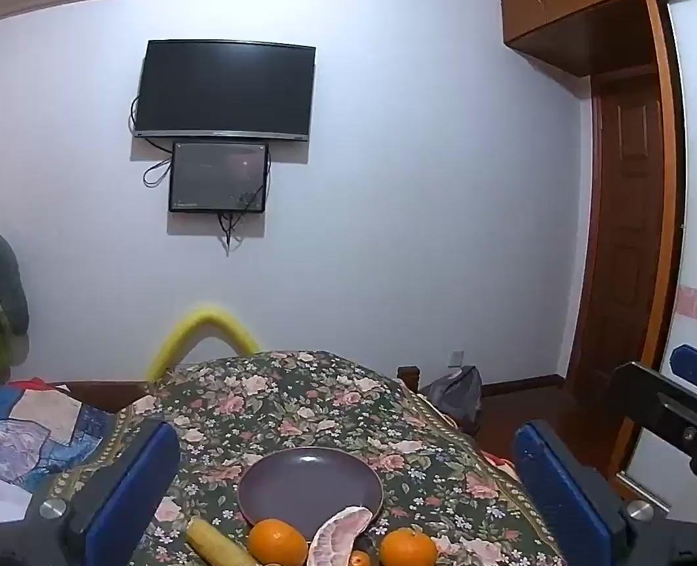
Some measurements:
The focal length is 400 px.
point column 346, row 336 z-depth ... 188.5 centimeters
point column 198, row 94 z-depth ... 143.2 centimeters
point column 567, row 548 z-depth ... 6.9 centimeters
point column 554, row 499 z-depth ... 8.0 centimeters
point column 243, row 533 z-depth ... 40.2 centimeters
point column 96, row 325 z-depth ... 150.7 centimeters
